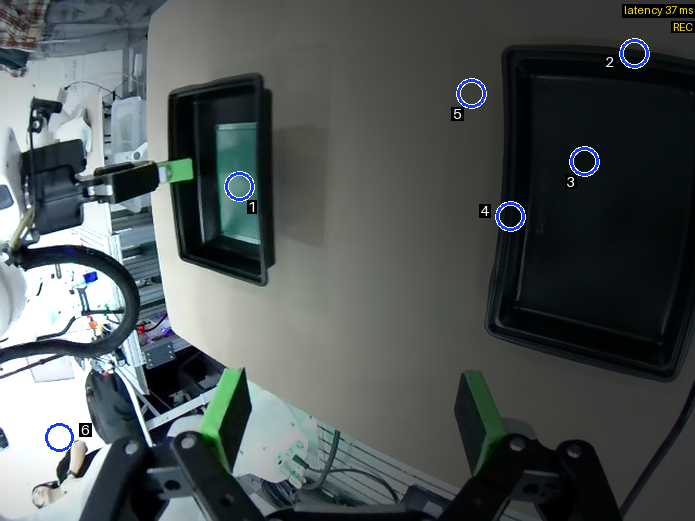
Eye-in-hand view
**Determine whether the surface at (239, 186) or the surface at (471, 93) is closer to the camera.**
The surface at (471, 93) is the nearer one.

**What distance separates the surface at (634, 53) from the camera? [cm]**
About 14.8 cm.

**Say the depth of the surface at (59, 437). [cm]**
213.6 cm from the camera.

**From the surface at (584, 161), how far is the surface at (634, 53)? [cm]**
It's about 8.0 cm.

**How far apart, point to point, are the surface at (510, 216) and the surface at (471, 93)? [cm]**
That's roughly 9.6 cm.

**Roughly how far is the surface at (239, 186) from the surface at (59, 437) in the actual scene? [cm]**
Best guess: 300.8 cm.

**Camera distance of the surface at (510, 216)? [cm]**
22.3 cm from the camera.

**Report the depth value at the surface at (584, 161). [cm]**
It's roughly 20.9 cm from the lens.

